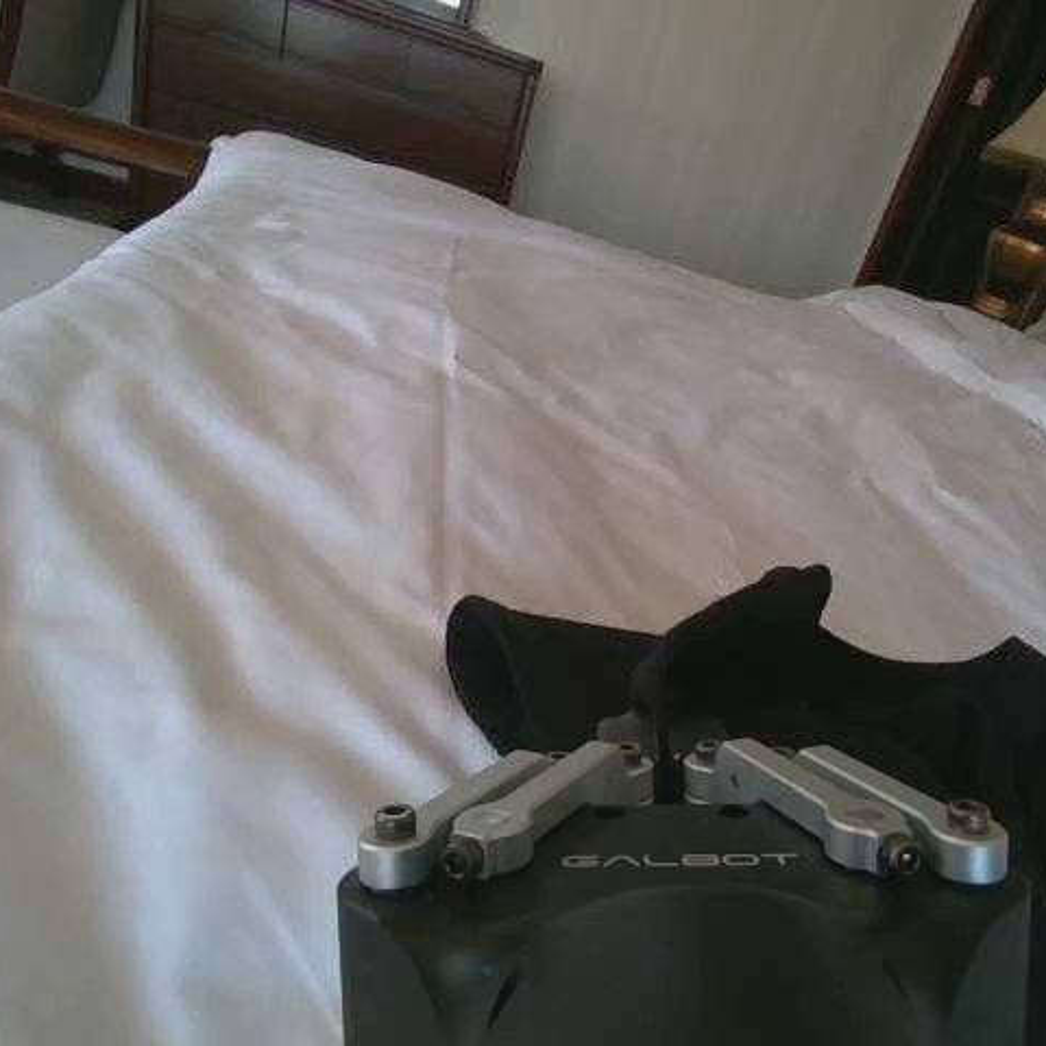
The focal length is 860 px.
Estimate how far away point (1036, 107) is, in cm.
222.7
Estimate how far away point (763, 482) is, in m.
0.652
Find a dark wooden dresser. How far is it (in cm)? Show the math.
Location: (378, 81)
Edges: (139, 39), (525, 118)
Size in the image = sqrt((525 - 139)^2 + (118 - 39)^2) = 394 px
Physical size ≈ 112.0 cm
Depth = focal length * physical size / size in the image = 860 * 112.0 / 394 = 244.5 cm
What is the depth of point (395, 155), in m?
2.696
